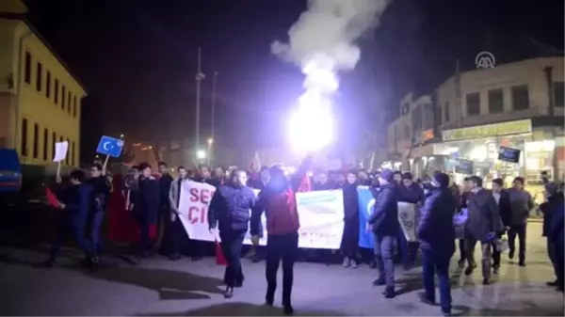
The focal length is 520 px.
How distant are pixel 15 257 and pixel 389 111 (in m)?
45.5

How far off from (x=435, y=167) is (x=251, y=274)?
18645 mm

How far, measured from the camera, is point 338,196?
37.0 ft

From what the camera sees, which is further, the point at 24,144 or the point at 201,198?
the point at 24,144

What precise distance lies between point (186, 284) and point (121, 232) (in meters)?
4.24

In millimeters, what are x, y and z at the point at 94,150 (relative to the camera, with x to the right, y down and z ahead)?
(-18703, -750, 51938)

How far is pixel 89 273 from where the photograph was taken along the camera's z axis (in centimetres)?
977

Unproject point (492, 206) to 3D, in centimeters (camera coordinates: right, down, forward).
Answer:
(387, 88, 959)

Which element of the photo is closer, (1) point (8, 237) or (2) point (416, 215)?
(2) point (416, 215)

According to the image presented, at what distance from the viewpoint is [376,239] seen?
352 inches

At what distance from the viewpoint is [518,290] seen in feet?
29.7

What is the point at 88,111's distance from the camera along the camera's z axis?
52.7m

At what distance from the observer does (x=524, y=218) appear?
11.8 metres

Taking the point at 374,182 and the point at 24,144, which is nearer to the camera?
the point at 374,182

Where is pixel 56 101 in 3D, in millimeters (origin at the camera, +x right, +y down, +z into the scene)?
(-15723, -3988, 36219)

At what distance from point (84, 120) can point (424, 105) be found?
3303cm

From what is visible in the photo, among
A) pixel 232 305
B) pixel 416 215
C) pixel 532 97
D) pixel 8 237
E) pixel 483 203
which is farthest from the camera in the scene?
pixel 532 97

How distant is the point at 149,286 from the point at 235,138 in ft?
158

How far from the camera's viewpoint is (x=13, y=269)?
10.0 m

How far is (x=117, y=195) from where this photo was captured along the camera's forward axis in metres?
12.4

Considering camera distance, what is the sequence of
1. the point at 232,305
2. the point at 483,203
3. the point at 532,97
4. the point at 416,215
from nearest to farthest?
the point at 232,305, the point at 483,203, the point at 416,215, the point at 532,97

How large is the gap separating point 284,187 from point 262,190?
1.29 ft

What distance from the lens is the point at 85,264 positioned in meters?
10.4
